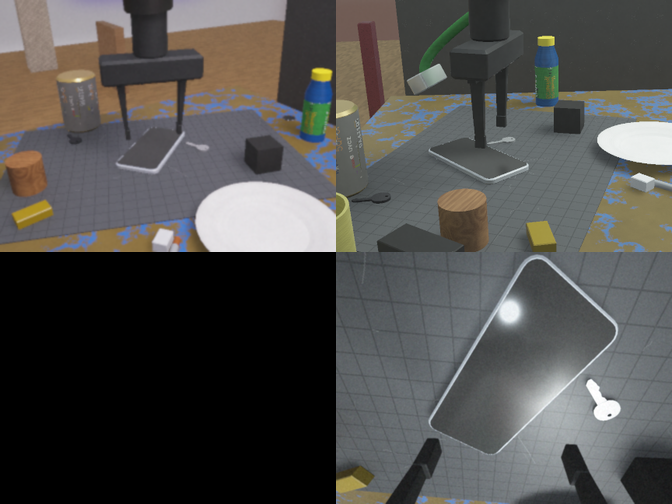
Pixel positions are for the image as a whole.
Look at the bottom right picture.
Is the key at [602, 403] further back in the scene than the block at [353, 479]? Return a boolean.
false
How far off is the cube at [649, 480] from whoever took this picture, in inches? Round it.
Around 5 in.
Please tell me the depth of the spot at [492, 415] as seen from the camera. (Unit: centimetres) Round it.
13 cm, roughly.
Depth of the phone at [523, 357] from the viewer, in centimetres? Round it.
The phone at [523, 357] sits about 10 cm away.
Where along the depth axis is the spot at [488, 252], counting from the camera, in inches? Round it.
Estimated at 3 in.
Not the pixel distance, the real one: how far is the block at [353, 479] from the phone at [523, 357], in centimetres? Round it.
Looks like 23 cm.
